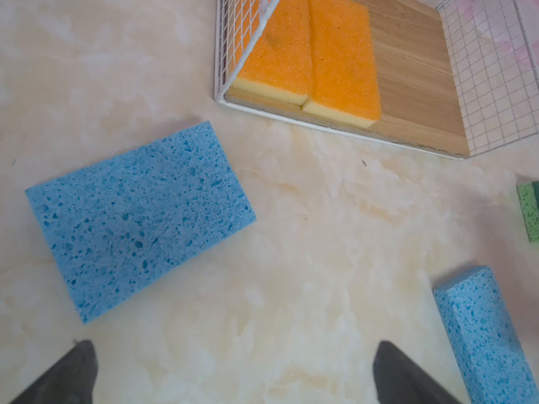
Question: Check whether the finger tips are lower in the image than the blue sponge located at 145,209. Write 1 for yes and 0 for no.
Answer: 1.

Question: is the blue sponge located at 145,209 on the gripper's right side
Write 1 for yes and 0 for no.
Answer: 0

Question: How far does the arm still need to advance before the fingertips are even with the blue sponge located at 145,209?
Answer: ~3.7 in.

